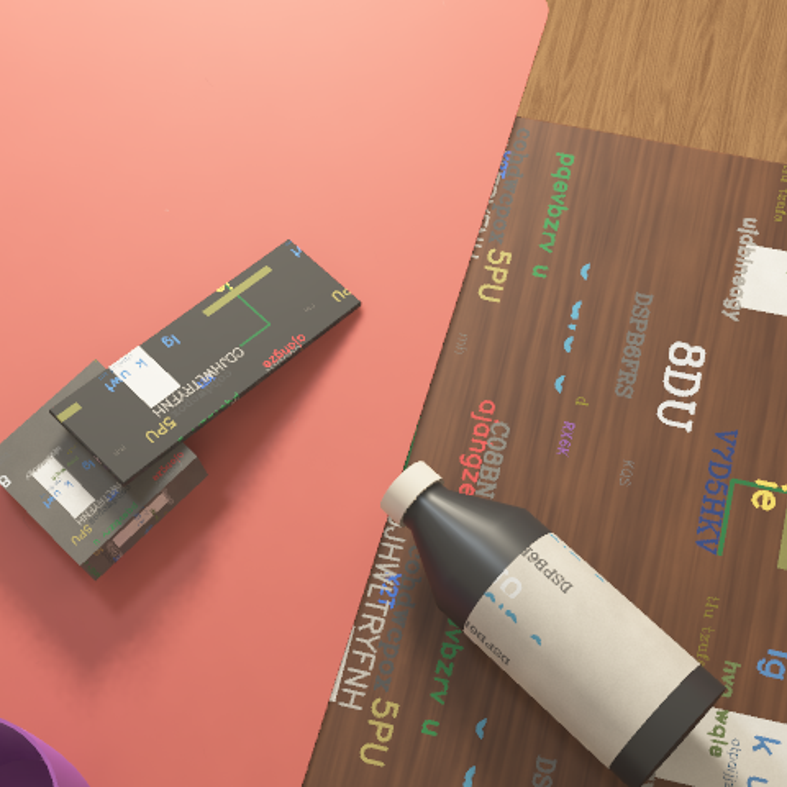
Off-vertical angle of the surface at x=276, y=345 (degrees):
77
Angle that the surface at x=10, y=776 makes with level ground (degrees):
0
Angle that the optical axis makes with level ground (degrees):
67
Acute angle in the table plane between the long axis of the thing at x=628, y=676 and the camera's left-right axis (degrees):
45
